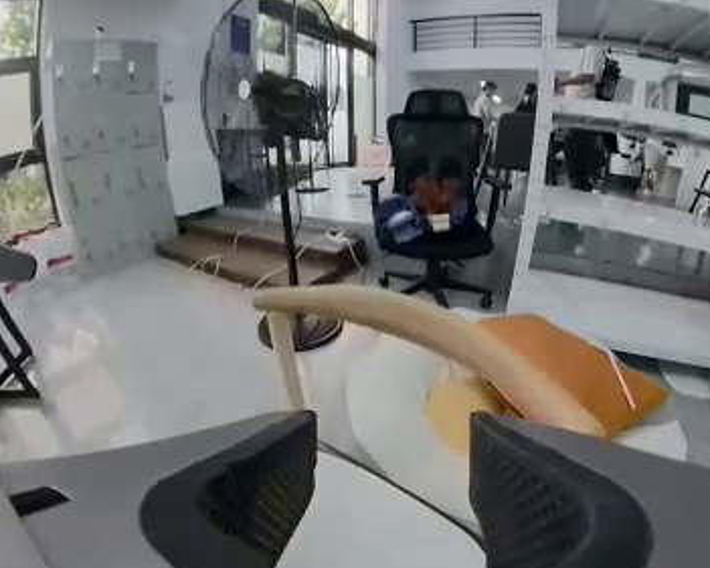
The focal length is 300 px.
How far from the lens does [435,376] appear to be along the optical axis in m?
0.886

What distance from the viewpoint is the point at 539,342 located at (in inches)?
31.07

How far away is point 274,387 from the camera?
1.286m

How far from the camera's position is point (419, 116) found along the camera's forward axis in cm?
159.4

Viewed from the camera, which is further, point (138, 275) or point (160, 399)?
point (138, 275)

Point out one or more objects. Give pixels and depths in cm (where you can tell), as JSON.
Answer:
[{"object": "backrest", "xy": [387, 324]}, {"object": "cushion", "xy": [571, 370], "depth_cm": 66.4}]

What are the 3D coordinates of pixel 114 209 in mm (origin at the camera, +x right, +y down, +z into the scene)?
(-2223, -633, 2410)

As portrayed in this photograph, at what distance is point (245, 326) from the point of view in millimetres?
1704

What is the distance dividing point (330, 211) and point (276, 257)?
746 millimetres

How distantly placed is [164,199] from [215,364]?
2.229 metres

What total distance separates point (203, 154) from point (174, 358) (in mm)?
2450

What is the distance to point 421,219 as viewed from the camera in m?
1.422

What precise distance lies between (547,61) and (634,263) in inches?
54.26

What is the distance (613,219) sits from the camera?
0.886 m

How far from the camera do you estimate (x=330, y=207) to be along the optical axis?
287.2 centimetres

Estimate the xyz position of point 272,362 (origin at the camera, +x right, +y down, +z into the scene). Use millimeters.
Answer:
(-392, 373, 1428)

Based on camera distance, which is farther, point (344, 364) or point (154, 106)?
point (154, 106)
